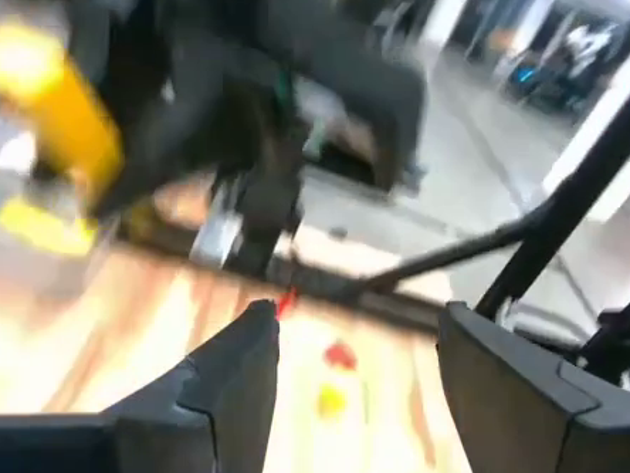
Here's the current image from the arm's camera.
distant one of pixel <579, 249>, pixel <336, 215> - Pixel <579, 249>
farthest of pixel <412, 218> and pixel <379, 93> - Pixel <412, 218>
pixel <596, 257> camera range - 3.63 m
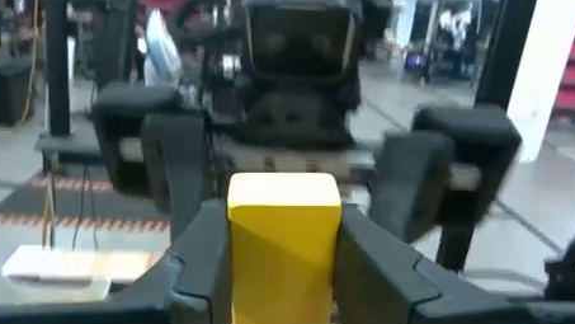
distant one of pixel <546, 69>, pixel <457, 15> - Pixel <457, 15>
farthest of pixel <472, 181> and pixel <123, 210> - Pixel <123, 210>
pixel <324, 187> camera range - 0.09 m
